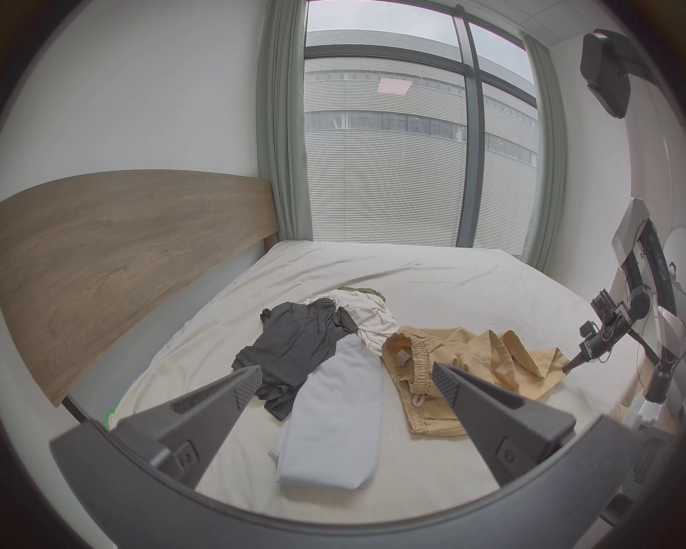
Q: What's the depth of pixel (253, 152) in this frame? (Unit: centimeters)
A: roughly 107.3 cm
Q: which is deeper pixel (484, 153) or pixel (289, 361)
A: pixel (484, 153)
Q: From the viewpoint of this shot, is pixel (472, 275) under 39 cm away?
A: no
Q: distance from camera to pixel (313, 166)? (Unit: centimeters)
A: roughly 133.9 cm
